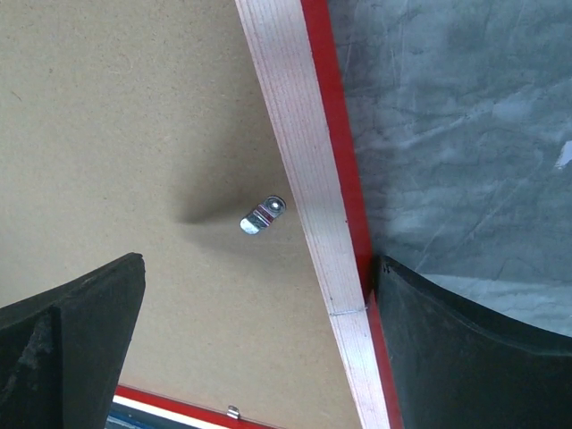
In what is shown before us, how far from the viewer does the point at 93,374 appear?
10.5cm

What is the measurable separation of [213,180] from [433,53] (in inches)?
3.39

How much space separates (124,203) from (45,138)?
0.146 feet

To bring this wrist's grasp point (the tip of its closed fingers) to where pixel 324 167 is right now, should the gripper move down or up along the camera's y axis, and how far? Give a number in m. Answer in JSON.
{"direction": "up", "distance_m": 0.032}

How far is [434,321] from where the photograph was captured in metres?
0.093

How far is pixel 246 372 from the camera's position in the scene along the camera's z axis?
228 mm

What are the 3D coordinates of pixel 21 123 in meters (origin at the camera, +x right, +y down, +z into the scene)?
(-0.118, -0.040, 0.167)

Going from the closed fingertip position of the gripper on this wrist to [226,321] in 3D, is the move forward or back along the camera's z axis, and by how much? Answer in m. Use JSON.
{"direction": "forward", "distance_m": 0.054}

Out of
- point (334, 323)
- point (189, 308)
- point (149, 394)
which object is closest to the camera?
point (334, 323)

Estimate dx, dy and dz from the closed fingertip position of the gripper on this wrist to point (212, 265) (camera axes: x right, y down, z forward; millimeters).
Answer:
(-23, 6, 31)

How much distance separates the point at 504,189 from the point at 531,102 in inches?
1.08

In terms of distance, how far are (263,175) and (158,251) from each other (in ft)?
0.260

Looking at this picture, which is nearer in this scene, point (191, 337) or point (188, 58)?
point (188, 58)

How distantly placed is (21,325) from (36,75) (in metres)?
0.114

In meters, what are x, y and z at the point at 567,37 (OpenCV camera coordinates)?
(0.065, -0.041, 0.090)

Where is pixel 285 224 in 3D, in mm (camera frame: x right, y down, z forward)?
(0, 4, 149)

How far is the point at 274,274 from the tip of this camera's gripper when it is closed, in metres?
0.022

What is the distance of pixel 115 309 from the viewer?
120 mm

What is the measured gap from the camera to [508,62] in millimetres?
97

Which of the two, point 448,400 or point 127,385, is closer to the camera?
point 448,400

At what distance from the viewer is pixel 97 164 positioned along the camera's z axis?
0.542ft

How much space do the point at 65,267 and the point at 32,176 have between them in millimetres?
67

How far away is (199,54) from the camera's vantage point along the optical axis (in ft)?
0.390

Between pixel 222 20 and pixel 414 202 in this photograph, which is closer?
pixel 222 20

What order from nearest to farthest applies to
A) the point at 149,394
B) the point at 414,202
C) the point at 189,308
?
the point at 414,202, the point at 189,308, the point at 149,394

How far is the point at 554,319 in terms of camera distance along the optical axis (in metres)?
0.142

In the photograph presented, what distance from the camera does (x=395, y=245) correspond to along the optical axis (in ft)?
0.476
